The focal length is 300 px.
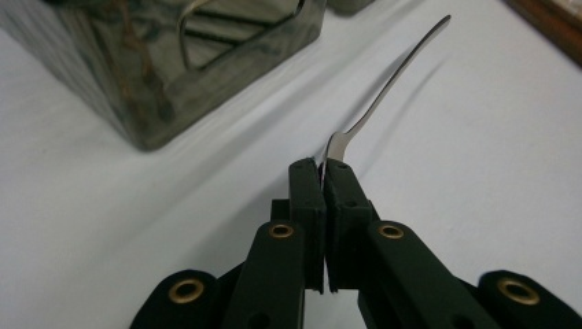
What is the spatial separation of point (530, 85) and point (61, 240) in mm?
295

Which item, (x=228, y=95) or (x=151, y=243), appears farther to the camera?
(x=228, y=95)

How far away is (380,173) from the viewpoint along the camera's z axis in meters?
0.16

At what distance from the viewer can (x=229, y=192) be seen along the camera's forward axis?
0.14 m

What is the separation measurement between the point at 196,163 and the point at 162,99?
3.5 centimetres

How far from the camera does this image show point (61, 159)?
0.474 ft

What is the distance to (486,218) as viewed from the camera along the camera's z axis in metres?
0.15

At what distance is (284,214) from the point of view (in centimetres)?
8.8

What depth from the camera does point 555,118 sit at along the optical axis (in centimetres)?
19.5

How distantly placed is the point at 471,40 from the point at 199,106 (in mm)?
219

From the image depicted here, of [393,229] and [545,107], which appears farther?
[545,107]

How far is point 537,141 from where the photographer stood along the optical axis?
7.16 inches

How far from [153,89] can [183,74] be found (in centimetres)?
1.6

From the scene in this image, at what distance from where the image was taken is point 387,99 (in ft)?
0.62

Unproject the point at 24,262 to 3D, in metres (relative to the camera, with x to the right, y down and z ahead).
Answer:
(-0.106, 0.039, 0.118)

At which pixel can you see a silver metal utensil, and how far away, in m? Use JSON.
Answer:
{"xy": [336, 145], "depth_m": 0.162}

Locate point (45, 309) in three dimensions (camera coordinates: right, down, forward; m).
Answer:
(-0.091, 0.054, 0.110)

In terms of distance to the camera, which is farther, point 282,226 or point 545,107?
point 545,107
